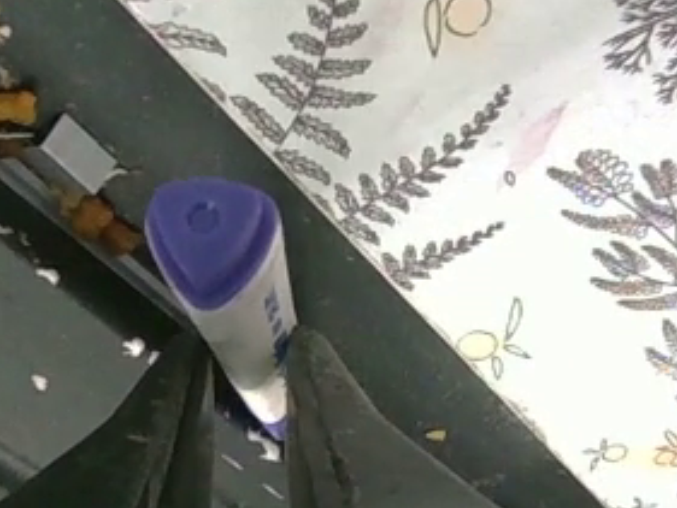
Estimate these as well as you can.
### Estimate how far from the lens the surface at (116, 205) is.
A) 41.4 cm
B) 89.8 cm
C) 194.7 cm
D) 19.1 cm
D

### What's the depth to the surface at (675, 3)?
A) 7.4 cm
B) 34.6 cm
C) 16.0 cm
C

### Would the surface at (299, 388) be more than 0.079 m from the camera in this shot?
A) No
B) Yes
B

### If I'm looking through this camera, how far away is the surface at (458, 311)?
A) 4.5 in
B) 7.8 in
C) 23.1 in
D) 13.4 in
B

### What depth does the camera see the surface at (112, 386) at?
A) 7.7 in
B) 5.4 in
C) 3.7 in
A

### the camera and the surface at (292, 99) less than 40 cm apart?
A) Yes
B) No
A

